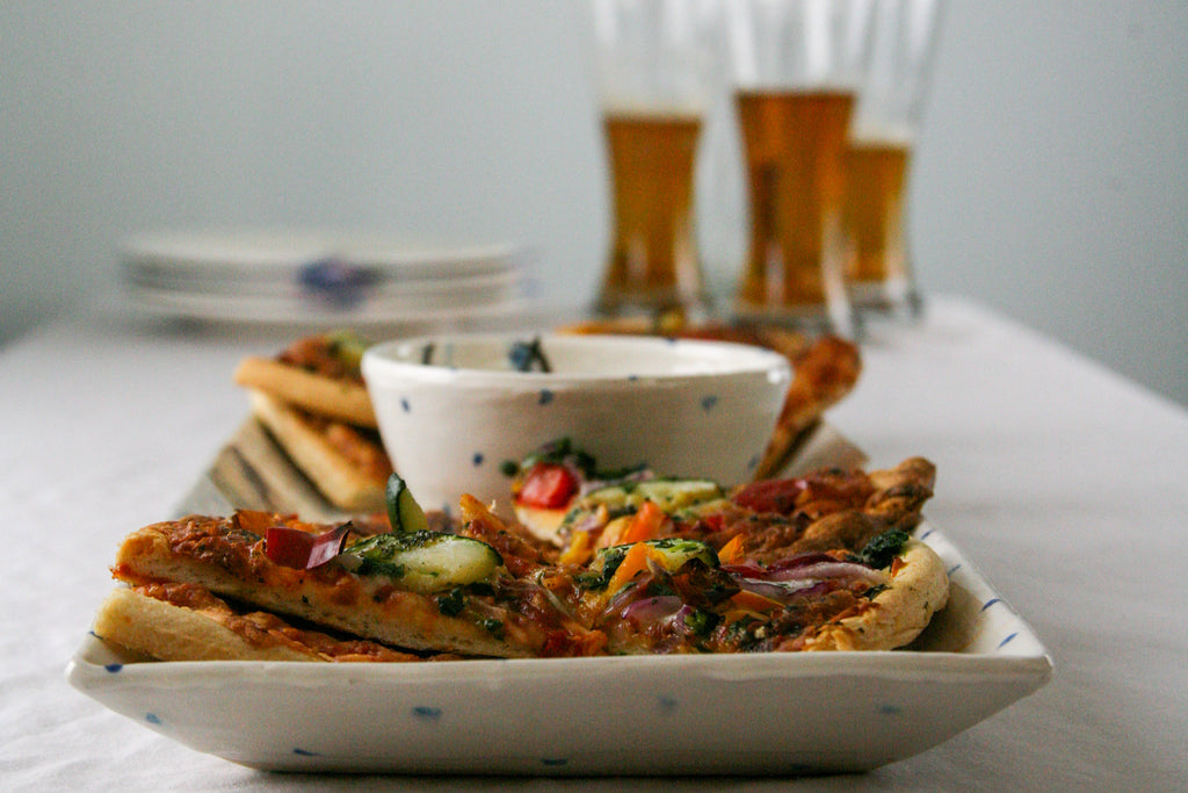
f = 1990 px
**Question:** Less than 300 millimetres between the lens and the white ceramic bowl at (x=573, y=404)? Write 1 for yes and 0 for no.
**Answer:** 0

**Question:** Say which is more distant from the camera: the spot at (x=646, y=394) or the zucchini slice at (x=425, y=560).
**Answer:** The spot at (x=646, y=394).

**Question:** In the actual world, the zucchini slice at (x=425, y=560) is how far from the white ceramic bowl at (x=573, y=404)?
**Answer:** 145 millimetres.

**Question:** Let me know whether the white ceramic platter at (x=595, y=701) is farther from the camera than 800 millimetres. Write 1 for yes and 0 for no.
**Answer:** 0

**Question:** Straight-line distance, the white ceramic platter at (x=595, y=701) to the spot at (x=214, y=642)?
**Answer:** 77 millimetres.

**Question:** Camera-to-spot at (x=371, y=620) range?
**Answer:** 405 millimetres.

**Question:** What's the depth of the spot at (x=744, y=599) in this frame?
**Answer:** 419 millimetres.

